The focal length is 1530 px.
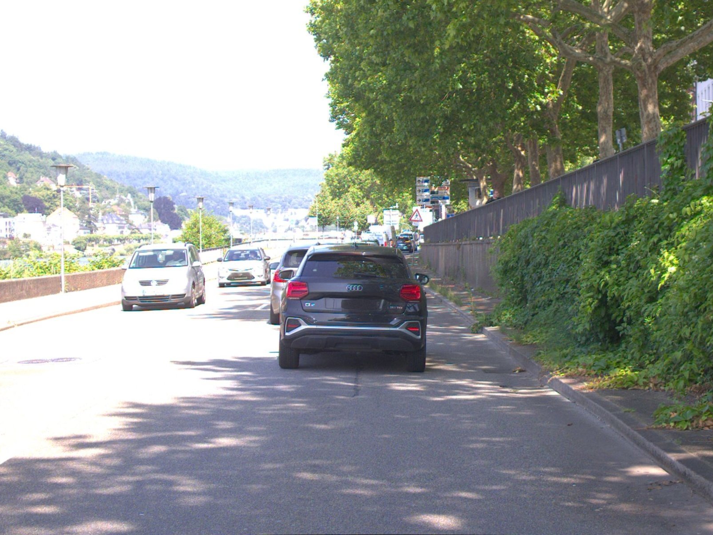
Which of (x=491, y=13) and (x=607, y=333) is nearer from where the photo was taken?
(x=607, y=333)

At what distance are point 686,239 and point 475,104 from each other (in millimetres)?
33943

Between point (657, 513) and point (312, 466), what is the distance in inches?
105

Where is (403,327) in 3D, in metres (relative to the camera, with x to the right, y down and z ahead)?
(0.54, 0.68, 17.63)

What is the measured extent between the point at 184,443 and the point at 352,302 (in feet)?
20.4

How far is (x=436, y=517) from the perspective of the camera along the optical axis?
877cm

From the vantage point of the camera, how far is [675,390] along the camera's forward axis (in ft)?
46.5

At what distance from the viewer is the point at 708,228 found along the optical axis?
13.6m

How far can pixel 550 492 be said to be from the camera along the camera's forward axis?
377 inches

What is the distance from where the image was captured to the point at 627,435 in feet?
39.5

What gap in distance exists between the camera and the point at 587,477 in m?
10.1

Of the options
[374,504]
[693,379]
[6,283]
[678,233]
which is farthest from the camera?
[6,283]

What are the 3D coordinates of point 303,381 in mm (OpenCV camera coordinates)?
(-589, 1261, 16945)

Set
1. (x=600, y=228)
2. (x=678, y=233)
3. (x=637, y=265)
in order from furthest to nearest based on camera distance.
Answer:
(x=600, y=228)
(x=637, y=265)
(x=678, y=233)

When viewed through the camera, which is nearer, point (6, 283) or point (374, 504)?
point (374, 504)

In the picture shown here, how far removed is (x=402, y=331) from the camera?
1766 centimetres

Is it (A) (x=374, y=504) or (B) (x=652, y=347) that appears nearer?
(A) (x=374, y=504)

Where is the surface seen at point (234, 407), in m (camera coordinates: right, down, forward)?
(-1.14, 1.31, 14.34)

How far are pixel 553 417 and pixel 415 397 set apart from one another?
235cm

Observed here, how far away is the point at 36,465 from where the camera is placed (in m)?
10.6

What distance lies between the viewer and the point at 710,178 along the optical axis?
15.6m

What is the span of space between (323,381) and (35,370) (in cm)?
426

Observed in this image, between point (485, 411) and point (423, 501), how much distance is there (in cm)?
483
